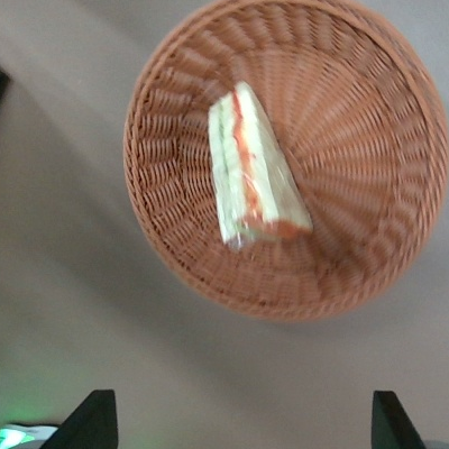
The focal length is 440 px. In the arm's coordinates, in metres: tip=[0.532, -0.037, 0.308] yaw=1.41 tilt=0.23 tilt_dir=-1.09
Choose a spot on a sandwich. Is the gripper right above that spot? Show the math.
Sandwich: pixel (252, 173)
Going straight down, the gripper lands at: (320, 222)
Gap right in the picture ≈ -0.047 m
Gap up in the picture ≈ 0.059 m
Picture right, in the arm's axes = (cos(yaw), sin(yaw)) = (cos(1.41), sin(1.41)) = (0.160, 0.987)
Picture up, in the arm's axes = (-sin(yaw), cos(yaw)) = (-0.987, 0.160)
Move = gap right × picture right + gap up × picture up = -0.047 × (0.160, 0.987) + 0.059 × (-0.987, 0.160) = (-0.066, -0.037) m
Goal = tip + move = (0.532, -0.037) + (-0.066, -0.037) = (0.466, -0.074) m
Distance to move = √((-0.066)² + (-0.037)²) = 0.076 m
Lined up (within 0.02 m)? 0.076 ≥ 0.02, so no
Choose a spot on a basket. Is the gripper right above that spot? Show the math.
Basket: pixel (367, 129)
Going straight down, the gripper lands at: (320, 222)
Gap right in the picture ≈ 0.042 m
Gap up in the picture ≈ 0.090 m
Picture right, in the arm's axes = (cos(yaw), sin(yaw)) = (cos(1.41), sin(1.41)) = (0.160, 0.987)
Picture up, in the arm's axes = (-sin(yaw), cos(yaw)) = (-0.987, 0.160)
Move = gap right × picture right + gap up × picture up = 0.042 × (0.160, 0.987) + 0.090 × (-0.987, 0.160) = (-0.082, 0.056) m
Goal = tip + move = (0.532, -0.037) + (-0.082, 0.056) = (0.450, 0.019) m
Distance to move = √((-0.082)² + 0.056²) = 0.099 m
Lined up (within 0.02 m)? 0.099 ≥ 0.02, so no
